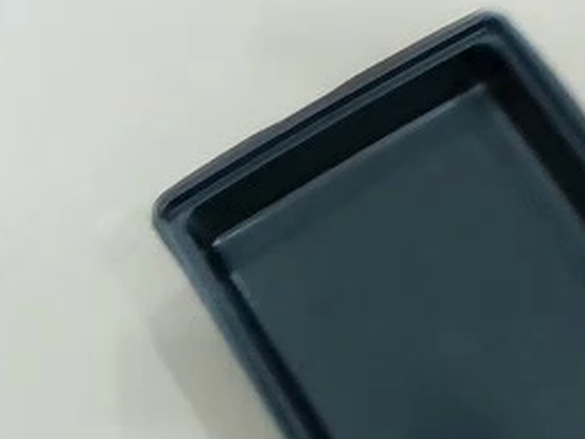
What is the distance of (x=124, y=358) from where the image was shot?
28.2cm

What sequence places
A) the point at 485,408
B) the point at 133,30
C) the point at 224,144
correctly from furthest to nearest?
the point at 133,30 → the point at 224,144 → the point at 485,408

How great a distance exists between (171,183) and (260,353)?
0.266ft

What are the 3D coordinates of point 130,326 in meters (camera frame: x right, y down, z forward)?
(-0.058, 0.037, 0.285)

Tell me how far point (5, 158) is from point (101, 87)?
1.85 inches

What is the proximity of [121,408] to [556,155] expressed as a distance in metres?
0.17

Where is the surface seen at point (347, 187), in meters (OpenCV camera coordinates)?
(0.019, -0.011, 0.290)

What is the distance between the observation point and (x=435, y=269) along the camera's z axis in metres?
0.28

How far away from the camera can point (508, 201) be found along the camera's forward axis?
11.05 inches

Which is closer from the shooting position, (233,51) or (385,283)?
(385,283)

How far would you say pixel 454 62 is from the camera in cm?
27.7

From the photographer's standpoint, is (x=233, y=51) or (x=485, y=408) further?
(x=233, y=51)

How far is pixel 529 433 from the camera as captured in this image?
25.6 centimetres

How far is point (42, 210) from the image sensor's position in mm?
304

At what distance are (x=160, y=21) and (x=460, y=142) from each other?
12.9 centimetres

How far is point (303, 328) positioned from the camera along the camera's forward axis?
0.28 metres

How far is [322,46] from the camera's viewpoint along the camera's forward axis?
1.013ft

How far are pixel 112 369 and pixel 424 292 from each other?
0.11 metres

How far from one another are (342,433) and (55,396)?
0.10m

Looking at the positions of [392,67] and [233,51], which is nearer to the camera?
[392,67]

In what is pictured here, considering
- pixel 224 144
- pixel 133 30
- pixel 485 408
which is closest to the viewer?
pixel 485 408

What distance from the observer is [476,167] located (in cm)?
28.6

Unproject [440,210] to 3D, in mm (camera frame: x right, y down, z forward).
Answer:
(51, -4, 283)
